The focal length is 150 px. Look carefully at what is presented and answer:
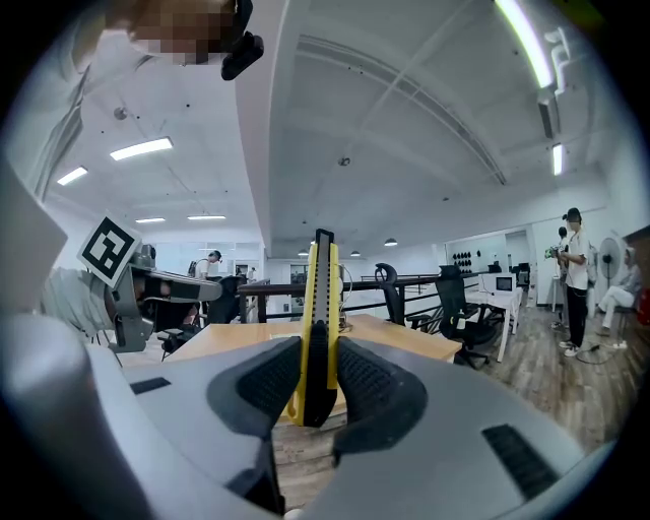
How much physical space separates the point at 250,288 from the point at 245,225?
5.08 metres

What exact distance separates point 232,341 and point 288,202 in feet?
13.89

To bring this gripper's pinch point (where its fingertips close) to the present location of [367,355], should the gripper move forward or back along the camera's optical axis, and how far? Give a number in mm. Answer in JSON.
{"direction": "back", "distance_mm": 29}

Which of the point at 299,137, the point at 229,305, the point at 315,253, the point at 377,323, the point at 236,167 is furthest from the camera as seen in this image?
the point at 236,167

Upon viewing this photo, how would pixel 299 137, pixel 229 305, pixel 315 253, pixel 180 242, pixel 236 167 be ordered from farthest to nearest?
pixel 180 242, pixel 236 167, pixel 299 137, pixel 229 305, pixel 315 253

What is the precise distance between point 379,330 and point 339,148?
3039 mm

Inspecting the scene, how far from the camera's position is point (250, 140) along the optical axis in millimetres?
1006

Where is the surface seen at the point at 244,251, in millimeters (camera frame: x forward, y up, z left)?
(5061, 389, 2725)

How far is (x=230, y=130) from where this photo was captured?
2034 mm

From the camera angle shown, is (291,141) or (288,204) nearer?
(291,141)

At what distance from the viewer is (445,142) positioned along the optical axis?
2008 millimetres

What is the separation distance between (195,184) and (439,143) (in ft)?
19.11

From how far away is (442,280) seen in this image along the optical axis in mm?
1527

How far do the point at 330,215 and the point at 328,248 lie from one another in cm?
533.8

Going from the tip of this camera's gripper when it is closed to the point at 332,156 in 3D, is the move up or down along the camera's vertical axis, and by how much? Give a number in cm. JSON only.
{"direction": "up", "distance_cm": 214.9}

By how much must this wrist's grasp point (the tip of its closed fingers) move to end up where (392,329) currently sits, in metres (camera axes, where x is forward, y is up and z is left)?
(0.708, -0.343, -0.425)

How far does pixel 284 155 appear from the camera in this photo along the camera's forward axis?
256.6 centimetres

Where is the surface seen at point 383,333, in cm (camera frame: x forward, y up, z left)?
(76.8, -39.3, -34.1)

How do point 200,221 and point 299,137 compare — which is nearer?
point 299,137

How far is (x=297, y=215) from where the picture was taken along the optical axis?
5.09 metres

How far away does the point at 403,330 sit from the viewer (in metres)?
0.78

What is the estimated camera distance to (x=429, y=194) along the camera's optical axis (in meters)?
3.79

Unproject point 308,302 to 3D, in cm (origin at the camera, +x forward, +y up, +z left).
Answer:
(11.4, -3.0, 1.0)

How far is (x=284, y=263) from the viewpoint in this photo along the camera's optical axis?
22.369ft

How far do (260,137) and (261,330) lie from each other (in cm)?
145.9

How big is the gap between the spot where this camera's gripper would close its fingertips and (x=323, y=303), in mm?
25

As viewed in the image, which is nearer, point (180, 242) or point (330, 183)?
point (330, 183)
